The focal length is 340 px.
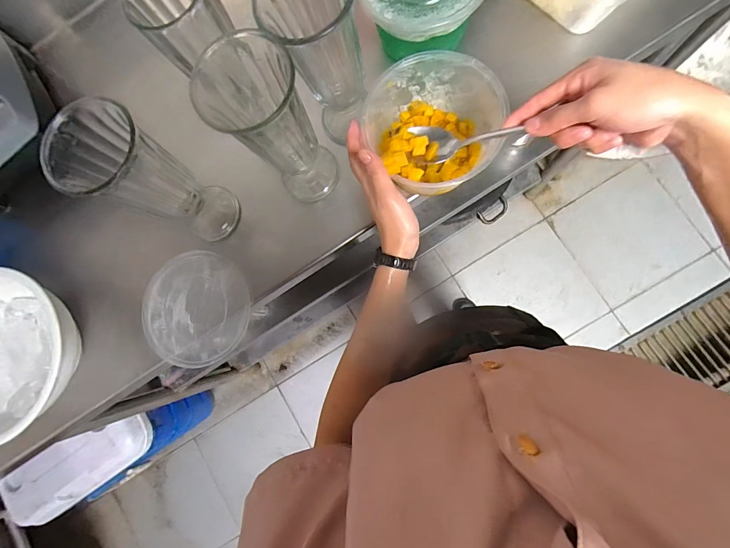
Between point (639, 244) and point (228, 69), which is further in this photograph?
point (639, 244)

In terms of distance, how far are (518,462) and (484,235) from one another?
1.21 metres

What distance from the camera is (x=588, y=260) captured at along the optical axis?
121.8 cm

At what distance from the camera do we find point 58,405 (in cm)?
44.1

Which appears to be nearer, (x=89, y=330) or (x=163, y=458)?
(x=89, y=330)

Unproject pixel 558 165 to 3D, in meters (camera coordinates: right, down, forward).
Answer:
(0.631, -0.352, 1.108)

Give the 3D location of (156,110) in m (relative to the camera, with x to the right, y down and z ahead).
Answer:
(-0.339, -0.266, 0.553)

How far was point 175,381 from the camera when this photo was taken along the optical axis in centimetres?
85.5

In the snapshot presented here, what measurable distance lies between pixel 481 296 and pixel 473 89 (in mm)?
997

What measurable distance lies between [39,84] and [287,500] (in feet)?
2.28

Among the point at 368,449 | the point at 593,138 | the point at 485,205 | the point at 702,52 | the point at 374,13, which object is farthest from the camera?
the point at 485,205

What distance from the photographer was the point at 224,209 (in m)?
0.45

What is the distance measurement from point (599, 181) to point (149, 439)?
5.376 feet

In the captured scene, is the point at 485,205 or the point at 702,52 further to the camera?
the point at 485,205

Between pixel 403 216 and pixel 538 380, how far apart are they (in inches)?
7.11

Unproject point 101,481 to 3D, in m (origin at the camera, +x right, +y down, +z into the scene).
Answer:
(-0.705, 0.555, 0.910)

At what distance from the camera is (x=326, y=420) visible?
34.2cm

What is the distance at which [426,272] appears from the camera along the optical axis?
1259 mm

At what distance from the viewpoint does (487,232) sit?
1.30 metres

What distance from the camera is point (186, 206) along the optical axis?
379 mm

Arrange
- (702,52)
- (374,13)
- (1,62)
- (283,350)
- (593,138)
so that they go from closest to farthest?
(593,138) < (374,13) < (1,62) < (702,52) < (283,350)

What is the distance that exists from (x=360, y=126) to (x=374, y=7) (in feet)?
0.45

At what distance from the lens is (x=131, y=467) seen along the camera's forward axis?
0.94 m
